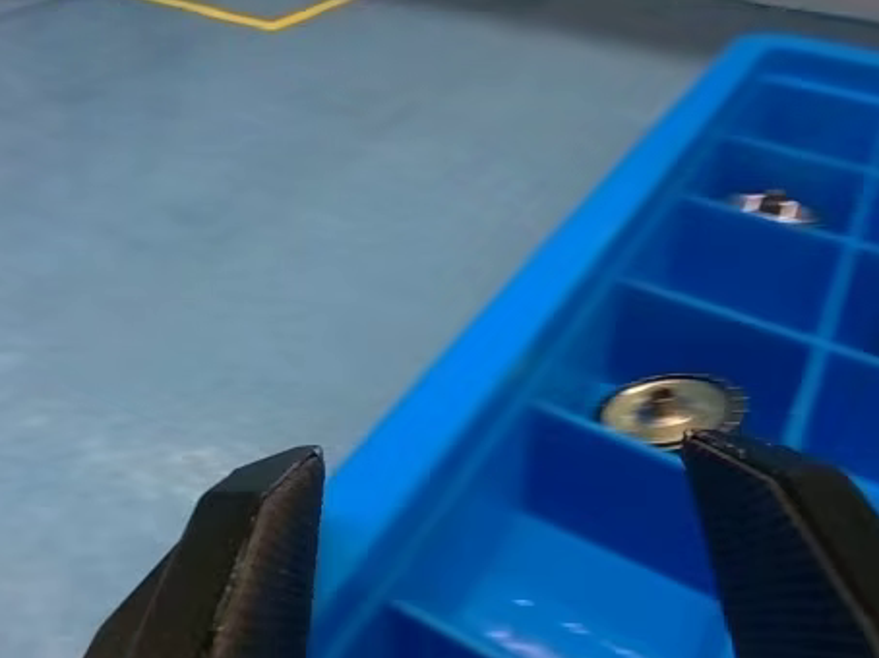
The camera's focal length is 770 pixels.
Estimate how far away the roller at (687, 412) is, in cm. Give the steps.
Real size ≈ 3.0 cm
Edges: (599, 412), (744, 412)
Size in pixels = 744 − 599 = 145 px
Distance from the camera = focal length × real size / size in pixels = 770 × 3.0 / 145 = 15.9 cm
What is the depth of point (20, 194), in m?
0.295
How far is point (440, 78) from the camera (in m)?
0.405
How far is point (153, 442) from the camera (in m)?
0.198
